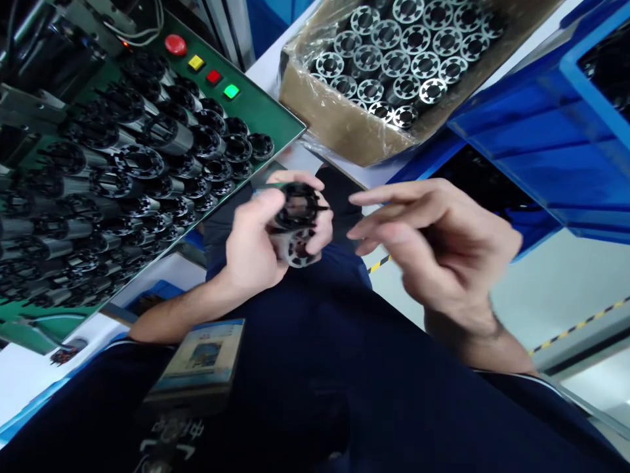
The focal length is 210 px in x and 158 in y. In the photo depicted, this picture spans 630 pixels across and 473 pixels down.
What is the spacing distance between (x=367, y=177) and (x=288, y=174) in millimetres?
388

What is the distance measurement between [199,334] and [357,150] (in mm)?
458

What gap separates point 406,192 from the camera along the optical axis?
151 mm

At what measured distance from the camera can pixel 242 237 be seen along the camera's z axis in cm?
13.4

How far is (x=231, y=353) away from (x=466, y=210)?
24.0 centimetres

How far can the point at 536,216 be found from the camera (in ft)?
1.685

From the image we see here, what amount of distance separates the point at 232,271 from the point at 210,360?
0.123 metres

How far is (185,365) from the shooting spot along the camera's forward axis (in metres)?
0.173

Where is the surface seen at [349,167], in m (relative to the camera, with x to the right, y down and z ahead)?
(0.077, -0.213, 0.499)

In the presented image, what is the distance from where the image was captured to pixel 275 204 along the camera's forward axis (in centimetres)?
13.3

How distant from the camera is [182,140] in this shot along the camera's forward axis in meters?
0.227

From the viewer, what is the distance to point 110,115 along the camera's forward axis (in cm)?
20.0

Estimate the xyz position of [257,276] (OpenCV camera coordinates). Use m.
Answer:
(-0.046, 0.042, 0.158)

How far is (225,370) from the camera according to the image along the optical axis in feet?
0.552

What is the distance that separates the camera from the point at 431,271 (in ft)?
0.438

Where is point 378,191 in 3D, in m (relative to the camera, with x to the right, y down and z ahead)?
(0.043, -0.041, 0.153)
